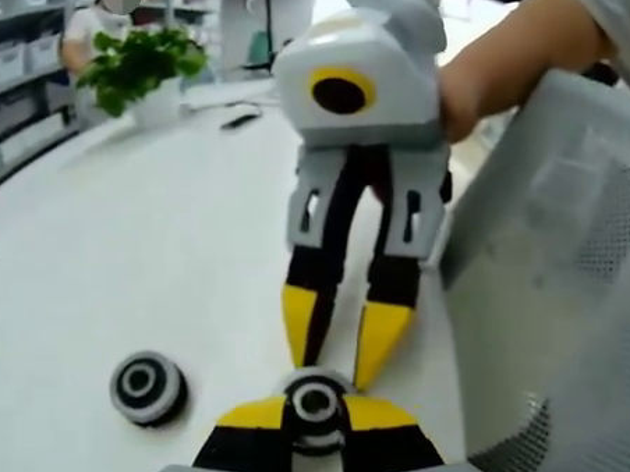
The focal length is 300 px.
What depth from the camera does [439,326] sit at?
17.3 cm

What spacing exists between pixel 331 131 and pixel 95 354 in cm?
20.2

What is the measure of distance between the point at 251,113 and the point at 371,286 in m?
0.66

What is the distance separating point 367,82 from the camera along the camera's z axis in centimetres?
10.7

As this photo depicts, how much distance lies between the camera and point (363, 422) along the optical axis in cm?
8.0

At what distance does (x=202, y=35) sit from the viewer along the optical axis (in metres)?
3.28

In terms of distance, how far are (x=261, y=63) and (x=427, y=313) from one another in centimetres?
205.0

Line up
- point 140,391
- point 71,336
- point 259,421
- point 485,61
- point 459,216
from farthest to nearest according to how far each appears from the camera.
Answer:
point 459,216, point 485,61, point 71,336, point 140,391, point 259,421

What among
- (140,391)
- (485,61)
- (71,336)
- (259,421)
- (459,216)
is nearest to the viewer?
(259,421)

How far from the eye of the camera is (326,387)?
0.399 feet

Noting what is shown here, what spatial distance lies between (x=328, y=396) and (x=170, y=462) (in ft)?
0.29

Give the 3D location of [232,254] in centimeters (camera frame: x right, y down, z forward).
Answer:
(-6.7, 1.4, 23.3)

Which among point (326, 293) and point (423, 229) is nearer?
point (423, 229)

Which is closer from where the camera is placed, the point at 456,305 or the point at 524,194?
the point at 524,194

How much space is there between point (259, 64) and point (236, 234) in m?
1.89

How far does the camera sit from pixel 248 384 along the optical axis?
0.462 ft

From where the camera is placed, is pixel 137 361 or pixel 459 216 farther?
pixel 459 216

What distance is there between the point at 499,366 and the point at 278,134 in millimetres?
492

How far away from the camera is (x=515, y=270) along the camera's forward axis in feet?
0.59

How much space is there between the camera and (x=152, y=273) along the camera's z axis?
213 mm

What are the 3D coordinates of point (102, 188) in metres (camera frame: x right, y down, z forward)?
(-0.328, -0.081, 0.370)

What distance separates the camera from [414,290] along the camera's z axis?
12.7 centimetres

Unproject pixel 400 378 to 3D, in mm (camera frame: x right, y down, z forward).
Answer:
(48, 77, 144)
